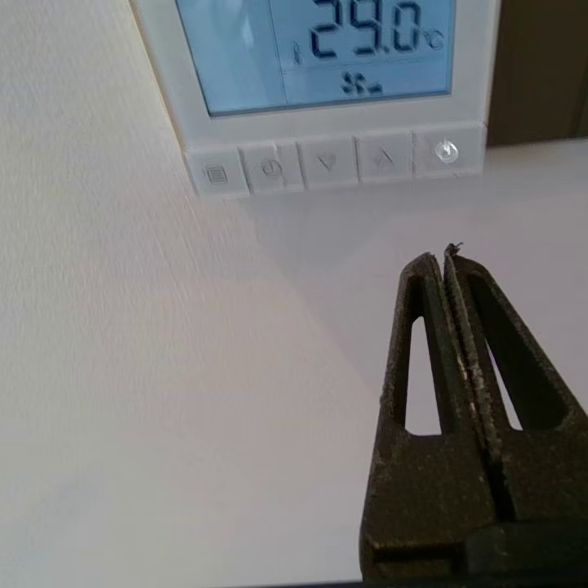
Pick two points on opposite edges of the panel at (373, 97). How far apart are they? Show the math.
Real size ≈ 9.0 cm
Opposite edges: (165, 97), (489, 97)
Apparent size = 489 - 165 = 324 px
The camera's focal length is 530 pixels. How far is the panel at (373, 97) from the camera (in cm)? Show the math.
Depth = focal length · real size / apparent size = 530 · 9.0 / 324 = 14.7 cm
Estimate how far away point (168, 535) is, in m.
0.35
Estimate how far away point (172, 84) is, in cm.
13.9
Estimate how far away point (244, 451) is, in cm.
28.5
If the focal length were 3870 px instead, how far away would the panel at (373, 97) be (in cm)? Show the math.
Depth = focal length · real size / apparent size = 3870 · 9.0 / 324 = 107.5 cm
